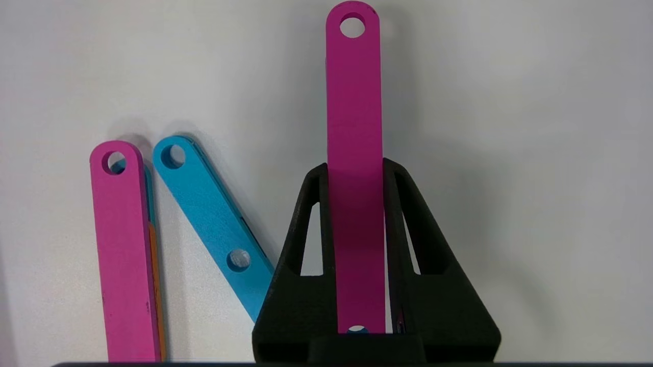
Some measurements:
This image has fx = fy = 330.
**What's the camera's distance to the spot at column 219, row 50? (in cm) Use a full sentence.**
The distance between the lens and the spot at column 219, row 50 is 14 cm.

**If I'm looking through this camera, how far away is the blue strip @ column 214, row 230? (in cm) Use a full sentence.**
The camera is separated from the blue strip @ column 214, row 230 by 14 cm.

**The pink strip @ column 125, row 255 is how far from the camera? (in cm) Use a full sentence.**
The depth of the pink strip @ column 125, row 255 is 13 cm.

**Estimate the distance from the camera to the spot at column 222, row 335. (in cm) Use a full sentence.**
The camera sees the spot at column 222, row 335 at a depth of 15 cm.

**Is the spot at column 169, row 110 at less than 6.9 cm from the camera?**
no

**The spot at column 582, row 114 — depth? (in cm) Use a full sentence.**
Measured from the camera, the spot at column 582, row 114 is 15 cm away.

